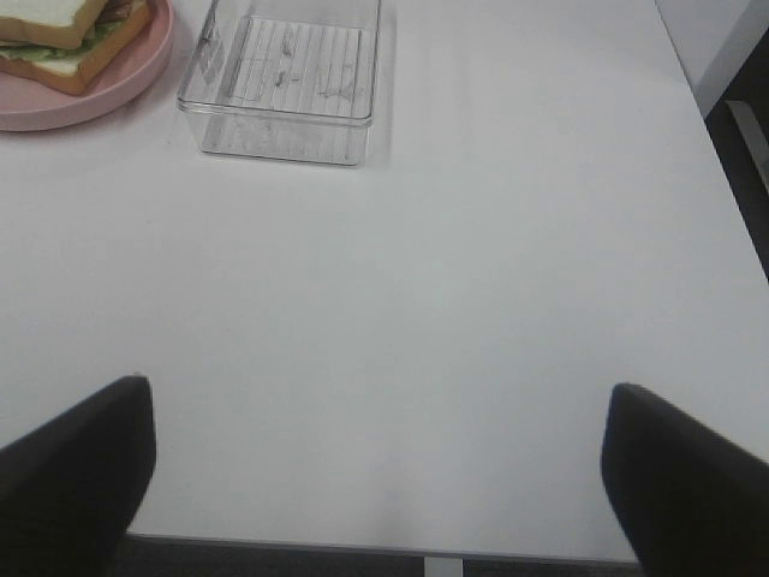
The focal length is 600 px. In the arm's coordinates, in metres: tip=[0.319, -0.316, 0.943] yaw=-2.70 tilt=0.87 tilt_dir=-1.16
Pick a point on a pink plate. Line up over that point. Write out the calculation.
Pink plate: pixel (30, 107)
Spot straight below the gripper: (359, 529)
Error right in the picture ≈ -0.246 m
Error up in the picture ≈ 0.287 m
Picture right, in the arm's axes = (cos(yaw), sin(yaw)) = (cos(-2.70), sin(-2.70)) = (-0.904, -0.427)
Picture up, in the arm's axes = (-sin(yaw), cos(yaw)) = (0.427, -0.904)
Move = error right × picture right + error up × picture up = -0.246 × (-0.904, -0.427) + 0.287 × (0.427, -0.904) = (0.345, -0.154) m
Target = tip + move = (0.319, -0.316) + (0.345, -0.154) = (0.664, -0.470) m
Distance to move = √(0.345² + (-0.154)²) = 0.378 m
Lined up to begin with (within 0.02 m)? 0.378 ≥ 0.02, so no
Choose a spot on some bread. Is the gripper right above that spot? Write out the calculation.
Bread: pixel (67, 72)
Spot straight below the gripper: (359, 529)
Error right in the picture ≈ -0.217 m
Error up in the picture ≈ 0.305 m
Picture right, in the arm's axes = (cos(yaw), sin(yaw)) = (cos(-2.70), sin(-2.70)) = (-0.904, -0.427)
Picture up, in the arm's axes = (-sin(yaw), cos(yaw)) = (0.427, -0.904)
Move = error right × picture right + error up × picture up = -0.217 × (-0.904, -0.427) + 0.305 × (0.427, -0.904) = (0.326, -0.183) m
Target = tip + move = (0.319, -0.316) + (0.326, -0.183) = (0.645, -0.499) m
Distance to move = √(0.326² + (-0.183)²) = 0.374 m
Lined up (within 0.02 m)? 0.374 ≥ 0.02, so no
